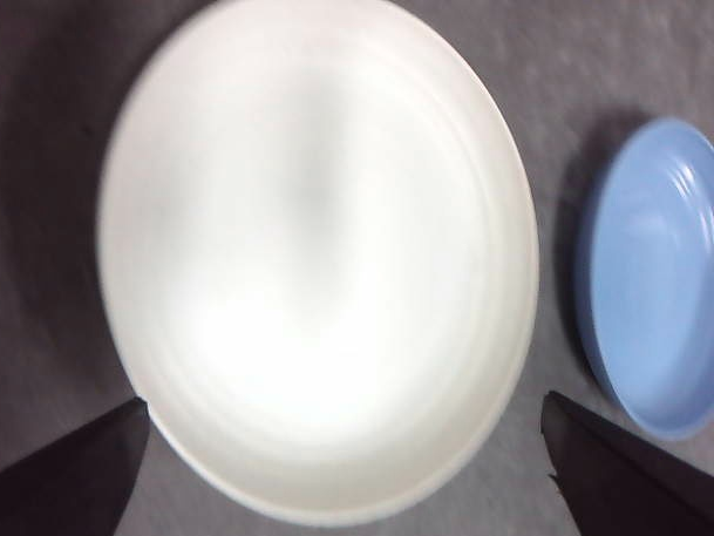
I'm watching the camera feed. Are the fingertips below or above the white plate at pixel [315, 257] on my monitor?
Below.
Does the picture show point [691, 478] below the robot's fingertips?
Yes.
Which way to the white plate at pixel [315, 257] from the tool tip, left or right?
Left.
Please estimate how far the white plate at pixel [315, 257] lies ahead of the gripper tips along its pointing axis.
11.5 cm.
